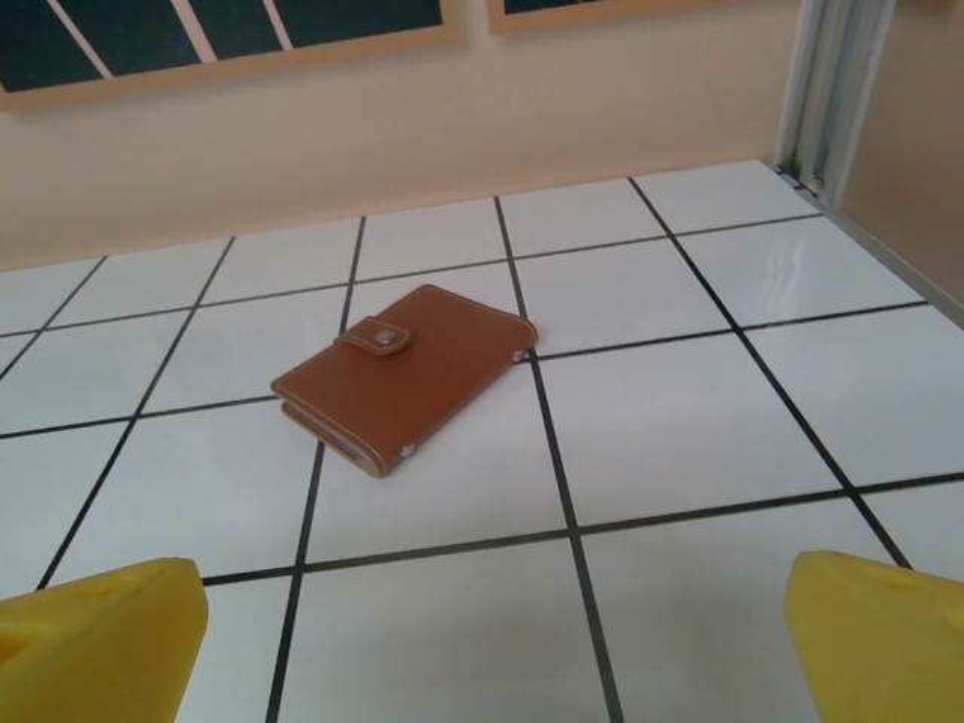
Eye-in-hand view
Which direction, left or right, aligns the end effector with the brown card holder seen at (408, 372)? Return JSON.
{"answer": "left"}
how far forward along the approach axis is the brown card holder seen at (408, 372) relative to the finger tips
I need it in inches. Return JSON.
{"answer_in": 6.8}
